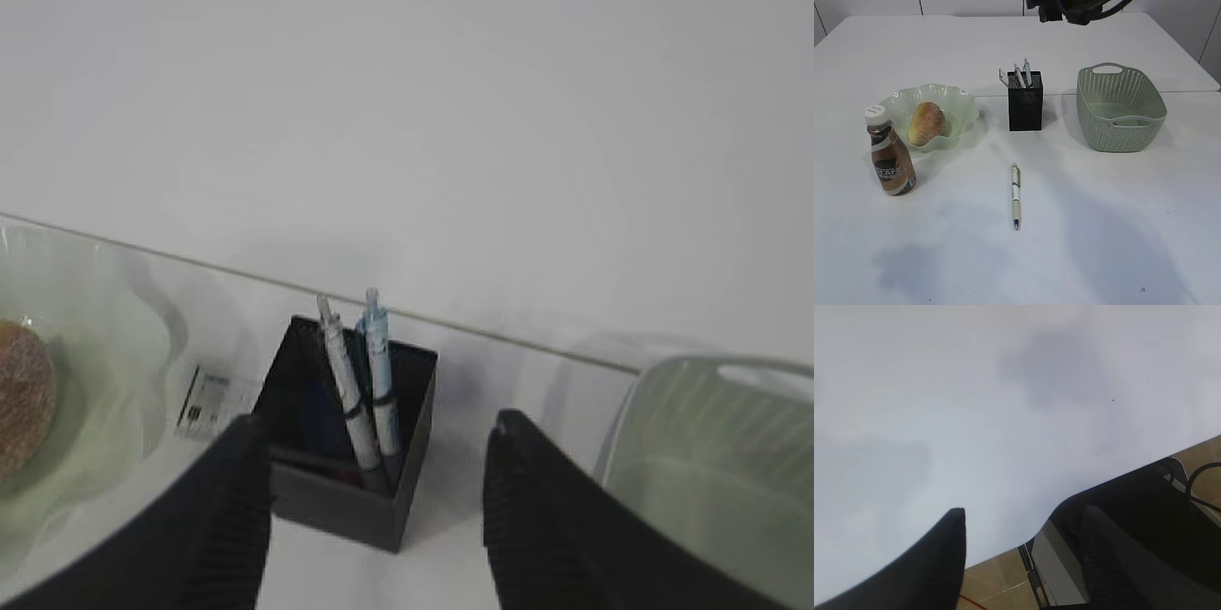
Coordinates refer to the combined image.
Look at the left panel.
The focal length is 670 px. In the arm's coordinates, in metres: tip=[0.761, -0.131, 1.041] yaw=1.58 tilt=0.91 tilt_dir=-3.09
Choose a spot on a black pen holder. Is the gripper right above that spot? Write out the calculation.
Black pen holder: pixel (350, 493)
Where the gripper would land: (388, 569)
Error right in the picture ≈ -0.015 m
Error up in the picture ≈ 0.022 m
Picture right, in the arm's axes = (cos(yaw), sin(yaw)) = (cos(1.58), sin(1.58)) = (-0.009, 1.000)
Picture up, in the arm's axes = (-sin(yaw), cos(yaw)) = (-1.000, -0.009)
Move = error right · picture right + error up · picture up = -0.015 · (-0.009, 1.000) + 0.022 · (-1.000, -0.009) = (-0.022, -0.015) m
Goal = tip + move = (0.761, -0.131) + (-0.022, -0.015) = (0.739, -0.146) m
Distance to move = √((-0.022)² + (-0.015)²) = 0.027 m
Lined up (within 0.02 m)? 0.027 ≥ 0.02, so no
